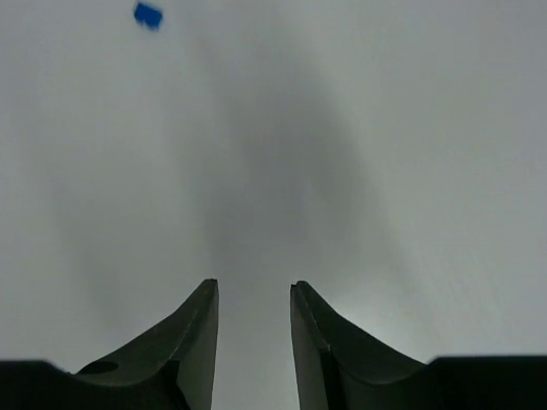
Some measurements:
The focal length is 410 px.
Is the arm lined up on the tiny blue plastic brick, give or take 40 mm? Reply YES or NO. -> NO
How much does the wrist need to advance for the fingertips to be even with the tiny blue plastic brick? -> 187 mm
